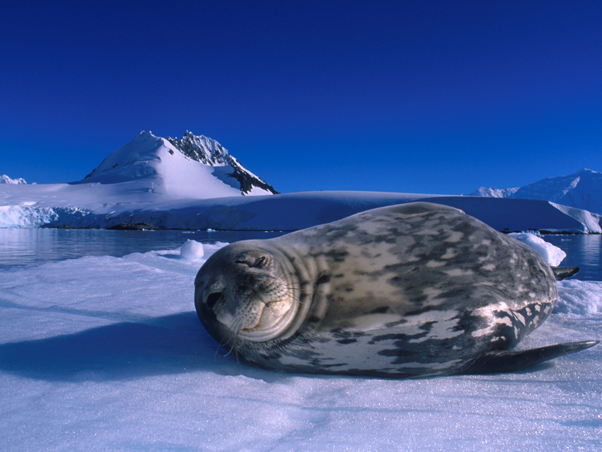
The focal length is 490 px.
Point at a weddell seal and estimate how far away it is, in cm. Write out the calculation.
Pixel: (380, 296)
Edge pixels: (195, 299), (554, 296)
Span in the image = √((554 - 195)² + (299 - 296)²) = 359 px
Real span ≈ 170.0 cm
Distance = focal length × real span / span in the image = 490 × 170.0 / 359 = 232.0 cm
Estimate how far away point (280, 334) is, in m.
2.30
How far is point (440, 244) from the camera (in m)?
2.47
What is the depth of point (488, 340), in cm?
232.7
